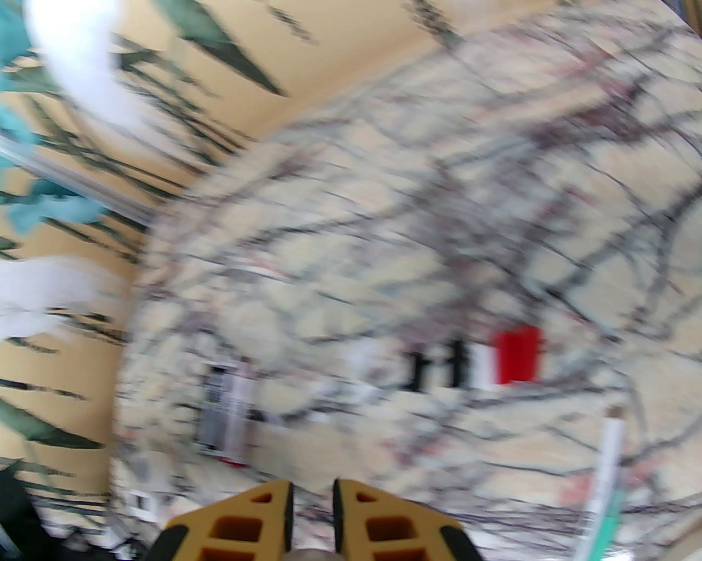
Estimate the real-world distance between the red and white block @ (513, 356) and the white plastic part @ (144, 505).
Around 55 centimetres
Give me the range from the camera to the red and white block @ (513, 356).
Around 22 centimetres
